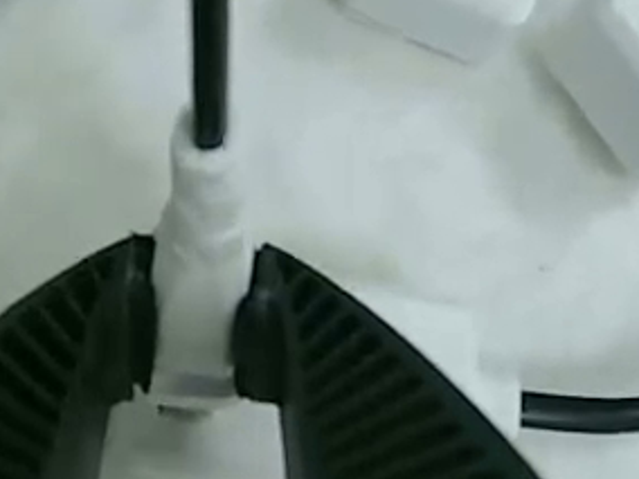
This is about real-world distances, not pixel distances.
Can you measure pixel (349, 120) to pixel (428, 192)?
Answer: 1.7 cm
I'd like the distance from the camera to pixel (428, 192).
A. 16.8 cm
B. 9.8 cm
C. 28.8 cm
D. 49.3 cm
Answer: A
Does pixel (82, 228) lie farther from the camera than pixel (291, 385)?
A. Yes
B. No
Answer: A
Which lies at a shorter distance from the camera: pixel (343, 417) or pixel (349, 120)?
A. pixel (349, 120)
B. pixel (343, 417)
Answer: B
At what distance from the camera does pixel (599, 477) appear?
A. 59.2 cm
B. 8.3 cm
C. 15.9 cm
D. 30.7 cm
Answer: C
